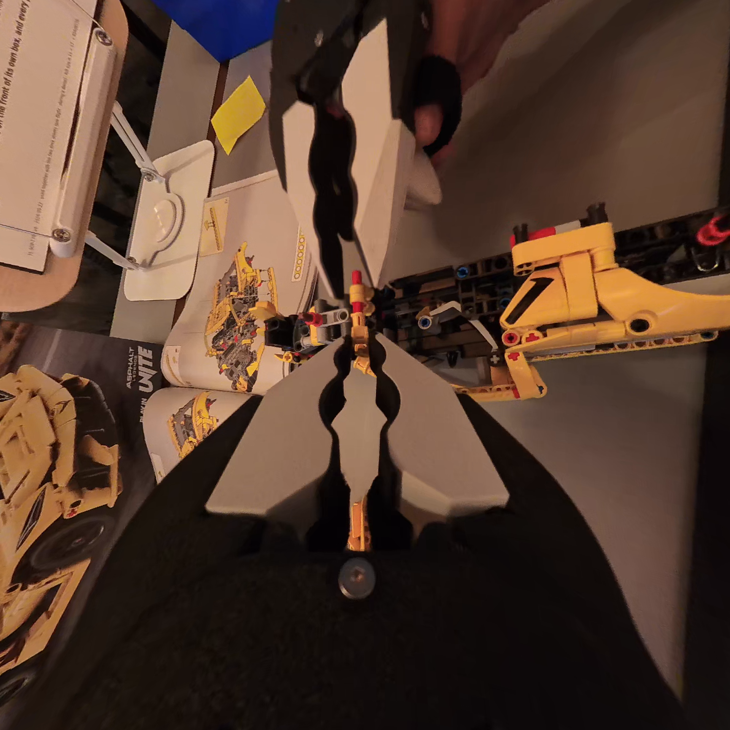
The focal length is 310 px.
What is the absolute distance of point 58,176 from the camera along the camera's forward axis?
0.280 metres

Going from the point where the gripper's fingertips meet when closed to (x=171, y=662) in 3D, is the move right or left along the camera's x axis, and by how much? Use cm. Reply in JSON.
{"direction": "left", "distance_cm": 2.6}

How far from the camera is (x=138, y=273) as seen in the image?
1.510ft

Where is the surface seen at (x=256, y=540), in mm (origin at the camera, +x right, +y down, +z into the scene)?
(-21, 34, 60)

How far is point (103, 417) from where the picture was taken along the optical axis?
0.342 meters

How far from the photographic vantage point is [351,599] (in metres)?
0.047

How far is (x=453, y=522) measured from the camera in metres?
0.062

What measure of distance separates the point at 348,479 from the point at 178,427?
19.3 cm

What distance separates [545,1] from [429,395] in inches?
9.80

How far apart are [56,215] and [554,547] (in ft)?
1.349

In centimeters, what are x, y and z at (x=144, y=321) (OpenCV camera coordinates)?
(-32.0, -6.3, 44.5)

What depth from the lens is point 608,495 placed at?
0.620 feet

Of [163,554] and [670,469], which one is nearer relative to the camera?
[163,554]

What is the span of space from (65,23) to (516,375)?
0.483 m

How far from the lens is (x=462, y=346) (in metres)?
0.156

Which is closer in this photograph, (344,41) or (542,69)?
(344,41)

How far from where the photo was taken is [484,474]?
71 millimetres

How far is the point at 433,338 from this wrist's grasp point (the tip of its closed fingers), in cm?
3.7

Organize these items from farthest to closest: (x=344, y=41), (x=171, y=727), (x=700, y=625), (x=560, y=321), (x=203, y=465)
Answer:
(x=700, y=625)
(x=344, y=41)
(x=560, y=321)
(x=203, y=465)
(x=171, y=727)

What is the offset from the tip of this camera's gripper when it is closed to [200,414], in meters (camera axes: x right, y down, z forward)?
(-0.167, 0.065, 0.159)

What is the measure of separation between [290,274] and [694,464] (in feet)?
1.120

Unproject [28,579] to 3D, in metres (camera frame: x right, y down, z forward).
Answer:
(-0.310, 0.198, 0.282)

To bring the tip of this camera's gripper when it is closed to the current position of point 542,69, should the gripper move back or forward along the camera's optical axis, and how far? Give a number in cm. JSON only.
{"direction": "forward", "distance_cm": 8.4}

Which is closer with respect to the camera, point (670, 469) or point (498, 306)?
point (498, 306)

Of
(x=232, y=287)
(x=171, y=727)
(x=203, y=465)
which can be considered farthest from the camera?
(x=232, y=287)

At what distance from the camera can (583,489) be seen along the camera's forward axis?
0.195m

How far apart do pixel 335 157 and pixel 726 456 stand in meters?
0.257
